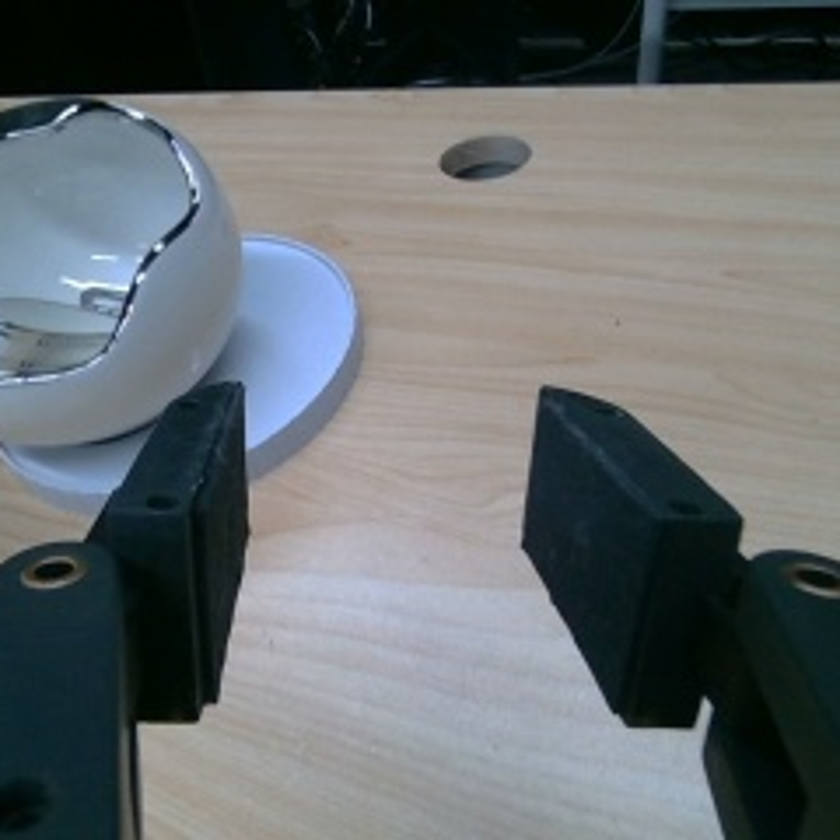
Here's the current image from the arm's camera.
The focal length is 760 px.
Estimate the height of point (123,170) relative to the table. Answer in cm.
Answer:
8.7 cm
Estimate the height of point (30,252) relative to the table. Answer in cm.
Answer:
6.1 cm
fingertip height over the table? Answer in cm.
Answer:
12.8 cm
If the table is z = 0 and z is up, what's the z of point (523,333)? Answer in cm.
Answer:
0.0 cm
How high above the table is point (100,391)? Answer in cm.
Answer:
5.9 cm
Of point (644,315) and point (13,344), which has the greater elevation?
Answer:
Point (13,344)
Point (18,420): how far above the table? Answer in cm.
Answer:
5.5 cm
